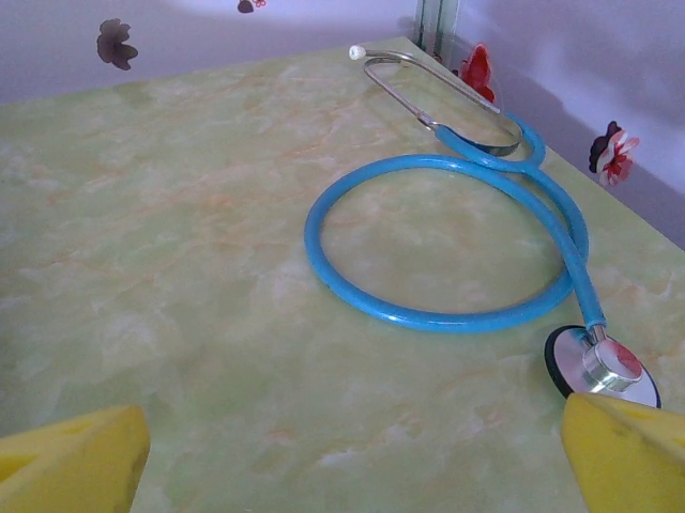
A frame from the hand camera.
| lateral correction for the blue stethoscope at column 458, row 322 | Right |
| depth to the blue stethoscope at column 458, row 322 | 18.2 cm |
